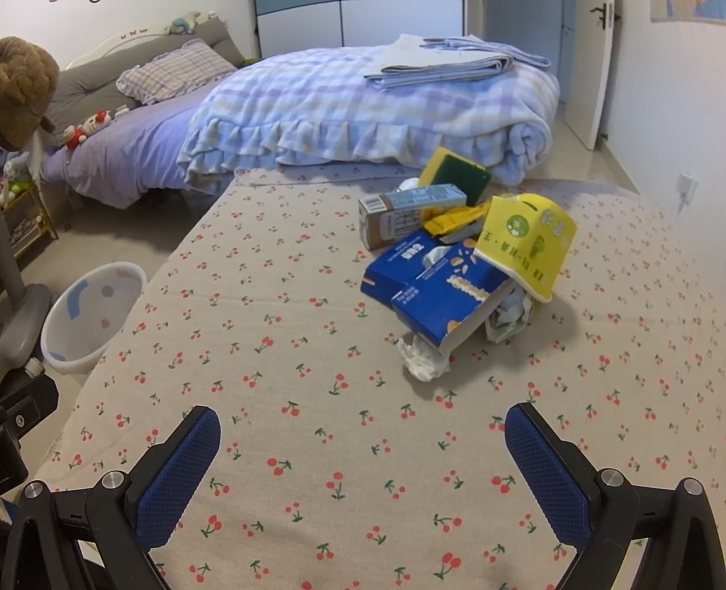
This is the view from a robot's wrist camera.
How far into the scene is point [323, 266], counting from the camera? It's 12.9 in away.
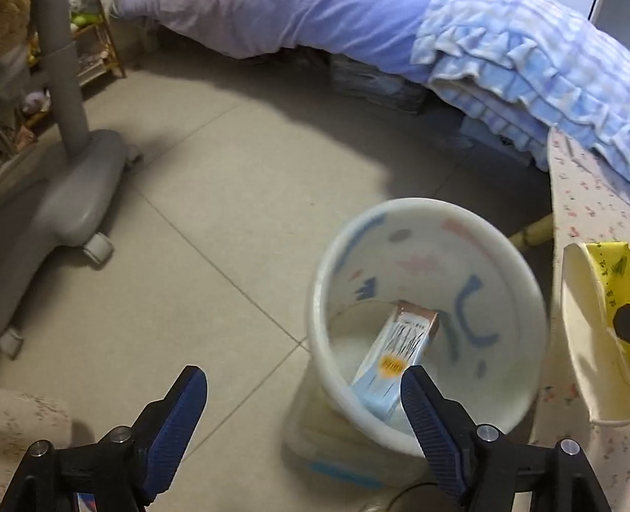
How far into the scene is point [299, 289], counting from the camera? It's 21.7 in away.
